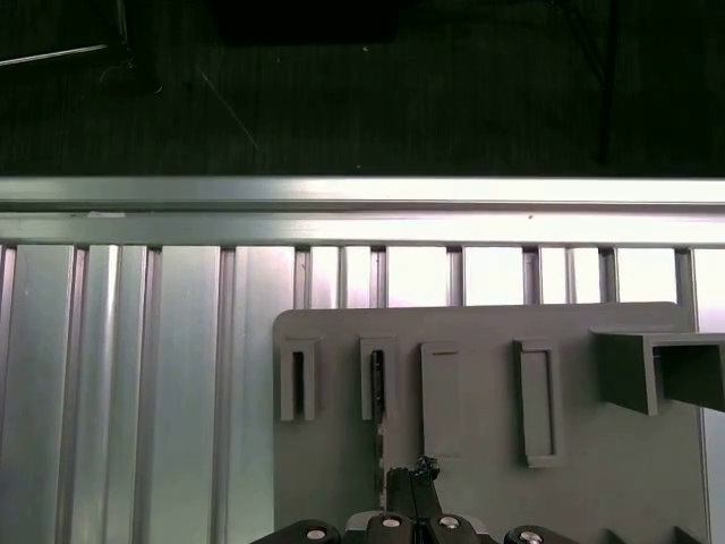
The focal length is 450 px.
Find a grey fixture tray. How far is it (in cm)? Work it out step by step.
Location: (545, 408)
Edges: (275, 423), (699, 423)
Size in pixels = 699 - 275 = 424 px
Physical size ≈ 20.9 cm
Depth = focal length · physical size / size in pixels = 450 · 20.9 / 424 = 22.2 cm
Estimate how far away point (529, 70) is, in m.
1.044
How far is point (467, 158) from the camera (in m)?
1.019
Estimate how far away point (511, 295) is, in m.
0.229
